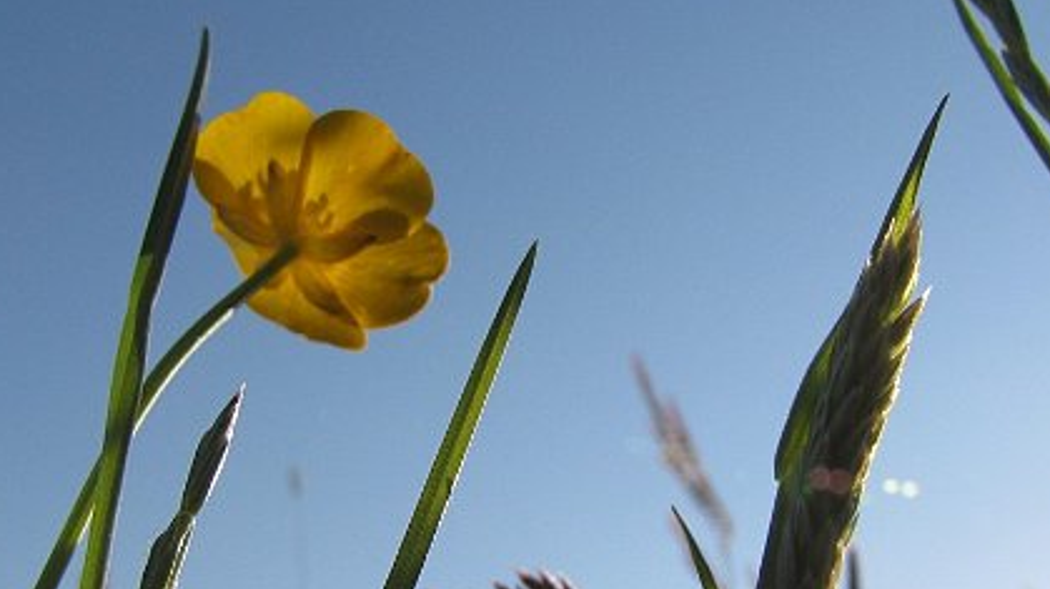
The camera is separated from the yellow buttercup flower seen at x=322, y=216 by 0.17m.
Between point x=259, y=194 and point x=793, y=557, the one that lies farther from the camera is point x=259, y=194.
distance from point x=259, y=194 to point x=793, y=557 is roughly 0.09m
